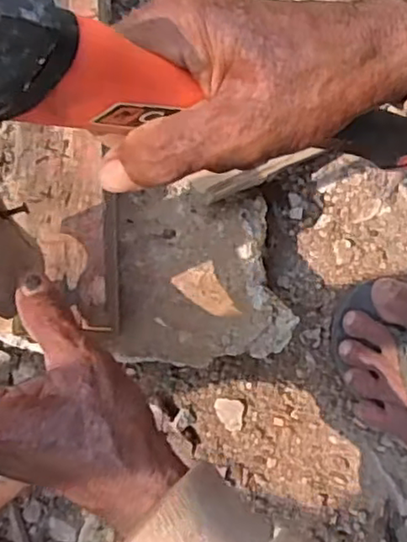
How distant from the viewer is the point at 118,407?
1.079 ft

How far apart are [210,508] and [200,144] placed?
0.184 m

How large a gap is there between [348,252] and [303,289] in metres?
0.050

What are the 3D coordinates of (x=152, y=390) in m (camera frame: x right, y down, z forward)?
(-0.041, 0.096, 0.552)

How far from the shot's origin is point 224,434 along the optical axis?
0.552 metres

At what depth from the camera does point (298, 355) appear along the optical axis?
553 millimetres

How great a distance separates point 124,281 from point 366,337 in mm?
199

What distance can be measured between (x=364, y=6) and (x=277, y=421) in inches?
15.24

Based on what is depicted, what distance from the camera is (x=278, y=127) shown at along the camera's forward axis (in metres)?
0.231

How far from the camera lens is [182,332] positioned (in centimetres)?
48.8

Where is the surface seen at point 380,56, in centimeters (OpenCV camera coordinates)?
(6.8, -8.2, 23.3)

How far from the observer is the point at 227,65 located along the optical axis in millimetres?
228

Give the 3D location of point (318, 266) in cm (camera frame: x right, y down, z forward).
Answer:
(9.9, -0.5, 55.0)

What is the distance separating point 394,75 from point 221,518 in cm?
22.1

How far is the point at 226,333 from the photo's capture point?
0.484 metres

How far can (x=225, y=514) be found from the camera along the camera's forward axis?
0.328 m

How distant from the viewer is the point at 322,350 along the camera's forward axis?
54.4 centimetres

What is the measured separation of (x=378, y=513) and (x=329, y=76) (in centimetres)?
42.3
